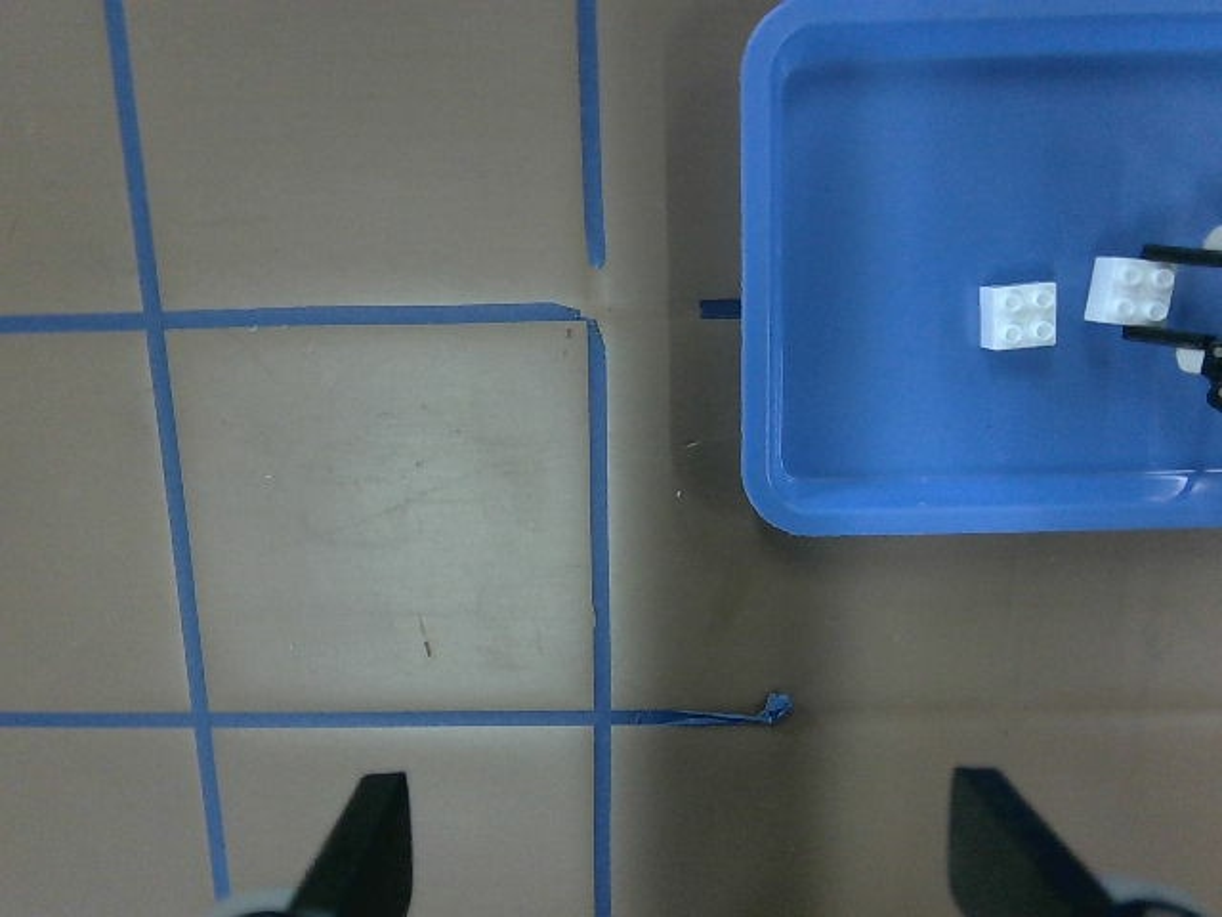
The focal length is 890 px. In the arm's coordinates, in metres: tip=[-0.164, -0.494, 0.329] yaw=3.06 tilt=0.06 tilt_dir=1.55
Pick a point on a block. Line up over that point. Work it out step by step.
Block: at (1016, 314)
Spot straight below the gripper: (639, 462)
Gap right in the image ≈ 0.194 m
Gap up in the image ≈ 0.077 m
Image right, in the arm's axes = (cos(yaw), sin(yaw)) = (cos(3.06), sin(3.06)) = (-0.997, 0.082)
Image up, in the arm's axes = (-sin(yaw), cos(yaw)) = (-0.082, -0.997)
Move = gap right · image right + gap up · image up = 0.194 · (-0.997, 0.082) + 0.077 · (-0.082, -0.997) = (-0.200, -0.061) m
Target = tip + move = (-0.164, -0.494) + (-0.200, -0.061) = (-0.364, -0.555) m
Length of the move = √((-0.200)² + (-0.061)²) = 0.209 m
Lined up to begin with (within 0.02 m)? 0.209 ≥ 0.02, so no
